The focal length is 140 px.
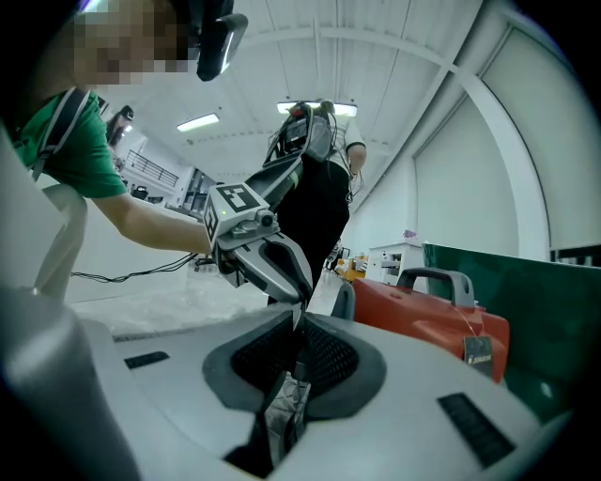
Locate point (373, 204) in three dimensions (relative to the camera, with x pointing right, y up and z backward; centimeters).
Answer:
(204.2, 107.5, -359.9)

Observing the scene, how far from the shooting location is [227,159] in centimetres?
371.5

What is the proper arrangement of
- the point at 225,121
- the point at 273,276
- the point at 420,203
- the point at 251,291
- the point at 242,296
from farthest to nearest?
the point at 225,121 → the point at 420,203 → the point at 251,291 → the point at 242,296 → the point at 273,276

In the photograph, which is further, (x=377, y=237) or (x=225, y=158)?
(x=225, y=158)

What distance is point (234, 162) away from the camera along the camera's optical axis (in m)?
3.891

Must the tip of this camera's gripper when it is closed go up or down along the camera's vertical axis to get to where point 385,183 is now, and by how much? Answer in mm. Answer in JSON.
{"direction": "up", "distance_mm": 1446}

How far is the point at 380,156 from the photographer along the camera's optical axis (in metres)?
2.583

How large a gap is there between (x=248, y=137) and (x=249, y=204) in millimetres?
3629

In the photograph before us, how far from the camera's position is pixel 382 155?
2502 millimetres

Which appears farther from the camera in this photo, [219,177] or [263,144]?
[219,177]

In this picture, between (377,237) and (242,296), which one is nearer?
(242,296)

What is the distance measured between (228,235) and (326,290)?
1.985m

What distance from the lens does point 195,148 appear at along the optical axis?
3.168 metres

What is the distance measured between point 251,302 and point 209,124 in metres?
3.784

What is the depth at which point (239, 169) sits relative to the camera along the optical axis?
4265 millimetres

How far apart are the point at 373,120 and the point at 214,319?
10.700 feet

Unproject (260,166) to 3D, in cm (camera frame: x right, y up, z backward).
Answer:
(-119.4, 235.7, -399.3)

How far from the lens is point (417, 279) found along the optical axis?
114.0 centimetres

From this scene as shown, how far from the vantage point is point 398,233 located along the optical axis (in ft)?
6.809

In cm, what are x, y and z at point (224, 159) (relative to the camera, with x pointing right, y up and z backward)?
(-229.3, 259.0, -371.9)

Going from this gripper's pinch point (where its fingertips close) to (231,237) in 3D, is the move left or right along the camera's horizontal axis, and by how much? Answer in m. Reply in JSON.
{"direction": "left", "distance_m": 0.086}

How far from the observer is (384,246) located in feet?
5.115

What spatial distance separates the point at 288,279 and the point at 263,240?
0.072m

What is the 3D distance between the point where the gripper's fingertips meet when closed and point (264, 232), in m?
0.134

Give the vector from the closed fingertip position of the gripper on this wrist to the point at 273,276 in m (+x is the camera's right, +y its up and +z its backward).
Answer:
(-0.023, 0.014, -0.054)

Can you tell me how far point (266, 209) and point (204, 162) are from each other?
5.491 metres

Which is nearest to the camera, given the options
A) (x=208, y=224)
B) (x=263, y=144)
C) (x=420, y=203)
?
(x=208, y=224)
